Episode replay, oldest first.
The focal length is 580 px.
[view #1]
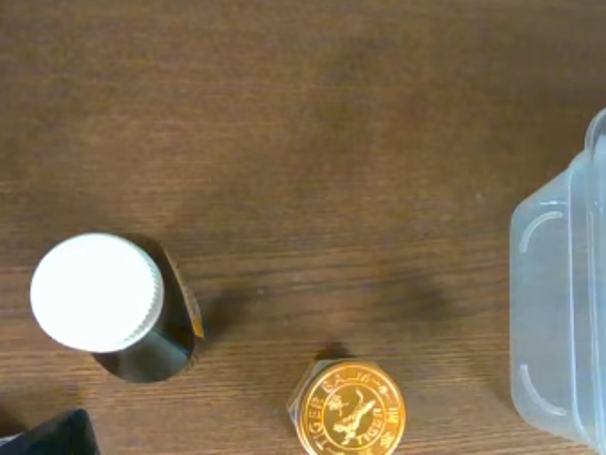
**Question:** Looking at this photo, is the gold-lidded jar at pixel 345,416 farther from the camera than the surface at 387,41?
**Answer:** nope

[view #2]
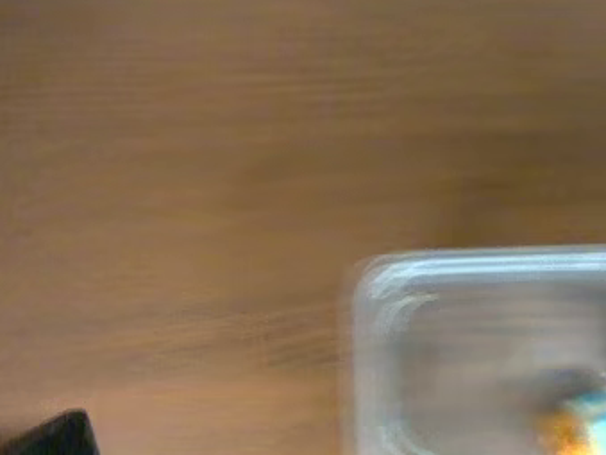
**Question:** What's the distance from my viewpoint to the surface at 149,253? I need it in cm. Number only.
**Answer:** 38.6

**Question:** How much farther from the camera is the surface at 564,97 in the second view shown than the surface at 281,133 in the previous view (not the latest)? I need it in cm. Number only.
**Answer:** 9.3

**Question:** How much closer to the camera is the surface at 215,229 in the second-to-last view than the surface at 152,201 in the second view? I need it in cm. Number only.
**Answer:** 11.8

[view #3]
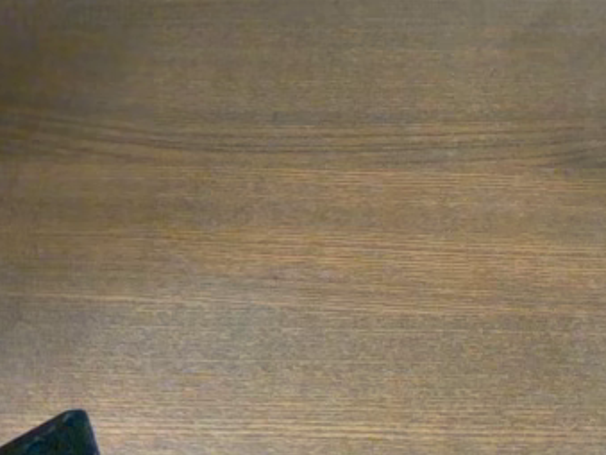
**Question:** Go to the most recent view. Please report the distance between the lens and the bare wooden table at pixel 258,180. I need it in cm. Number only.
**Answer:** 39.2

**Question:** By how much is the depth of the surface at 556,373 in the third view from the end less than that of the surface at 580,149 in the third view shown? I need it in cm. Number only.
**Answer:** 9.1

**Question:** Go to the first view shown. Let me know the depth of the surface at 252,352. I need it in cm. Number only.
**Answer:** 26.3

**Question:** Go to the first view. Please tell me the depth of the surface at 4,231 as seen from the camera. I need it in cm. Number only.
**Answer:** 26.8

